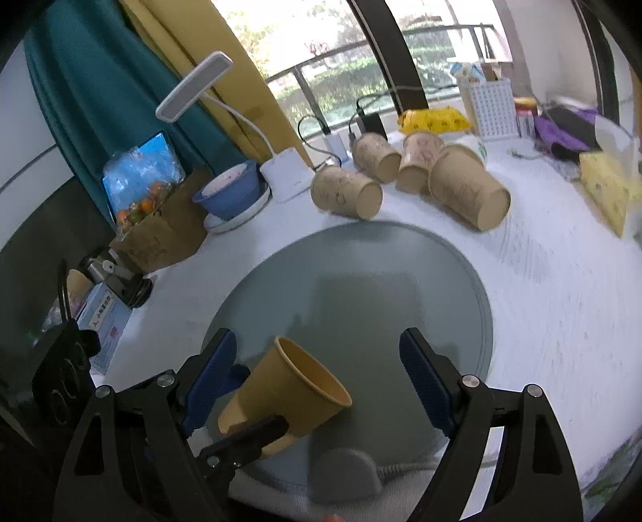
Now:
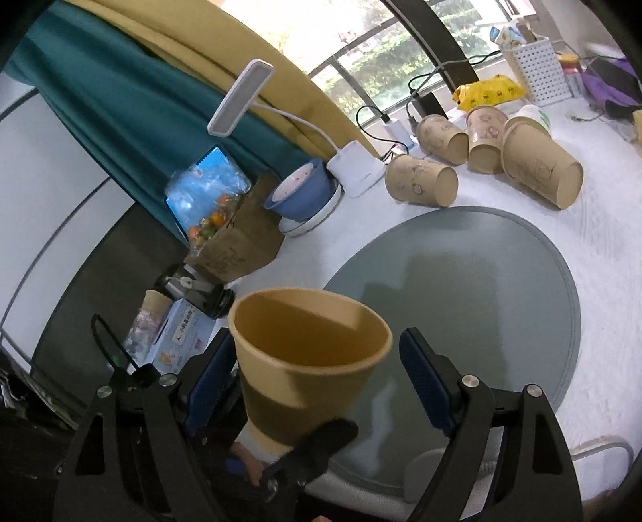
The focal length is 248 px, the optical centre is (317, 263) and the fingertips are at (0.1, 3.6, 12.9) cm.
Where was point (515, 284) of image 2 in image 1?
[430, 297]
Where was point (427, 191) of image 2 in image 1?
[349, 202]
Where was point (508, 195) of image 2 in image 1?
[431, 214]
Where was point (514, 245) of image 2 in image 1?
[431, 261]
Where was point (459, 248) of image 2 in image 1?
[376, 259]
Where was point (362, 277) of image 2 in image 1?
[276, 278]
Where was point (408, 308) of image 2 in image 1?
[323, 311]
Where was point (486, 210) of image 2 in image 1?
[406, 226]
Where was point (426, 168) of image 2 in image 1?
[352, 181]
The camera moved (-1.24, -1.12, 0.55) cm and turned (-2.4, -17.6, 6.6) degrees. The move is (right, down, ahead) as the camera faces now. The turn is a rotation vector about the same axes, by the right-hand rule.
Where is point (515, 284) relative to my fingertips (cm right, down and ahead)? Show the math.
Match in image 1: (430, 297)
Lens distortion: too large to triangulate
Depth ≈ 15.9 cm
Right of the camera ≈ 16.7 cm
Down from the camera ≈ 1.8 cm
From the fingertips = (right, down, depth) − fingertips = (16.7, 1.8, 15.9) − (0.1, 3.6, 12.9) = (16.6, -1.8, 3.0) cm
Between the fingers? no
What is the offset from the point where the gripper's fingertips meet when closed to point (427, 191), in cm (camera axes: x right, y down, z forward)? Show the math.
Match in image 1: (349, 202)
Lens distortion: too large to triangulate
Depth ≈ 26.7 cm
Right of the camera ≈ 13.2 cm
Down from the camera ≈ -8.6 cm
From the fingertips = (right, down, depth) − fingertips = (13.2, -8.6, 26.7) − (0.1, 3.6, 12.9) = (13.1, -12.2, 13.8) cm
Between the fingers? no
